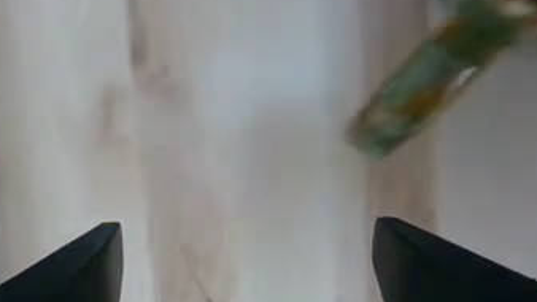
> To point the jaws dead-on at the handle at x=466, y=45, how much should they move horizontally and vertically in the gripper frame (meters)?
The gripper should go 0.052 m to the right and 0.038 m up.
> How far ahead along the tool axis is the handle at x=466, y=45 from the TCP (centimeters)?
Around 2.3 cm forward.
